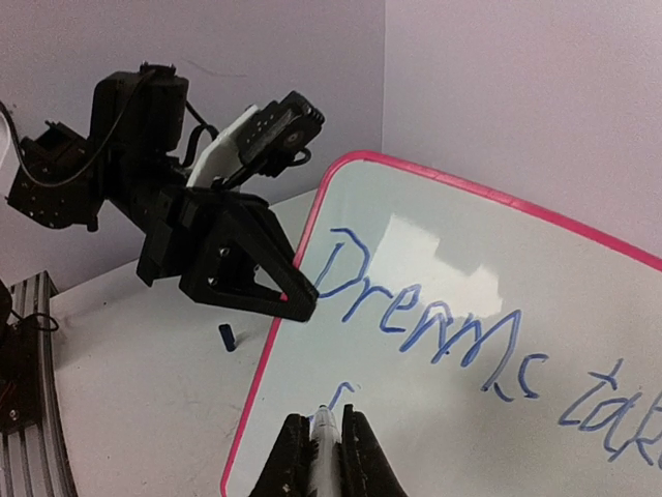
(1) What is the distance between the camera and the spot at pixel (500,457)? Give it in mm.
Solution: Approx. 146 millimetres
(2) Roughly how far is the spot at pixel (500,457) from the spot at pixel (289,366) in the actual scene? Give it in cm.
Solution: Approx. 13.6 centimetres
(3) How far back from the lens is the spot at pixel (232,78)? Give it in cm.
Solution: Approx. 51.8 centimetres
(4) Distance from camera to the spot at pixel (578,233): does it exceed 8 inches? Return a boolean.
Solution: False
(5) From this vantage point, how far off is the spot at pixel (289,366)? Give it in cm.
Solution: Approx. 21.4 centimetres
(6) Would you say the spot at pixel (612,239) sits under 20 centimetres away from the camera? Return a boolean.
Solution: True
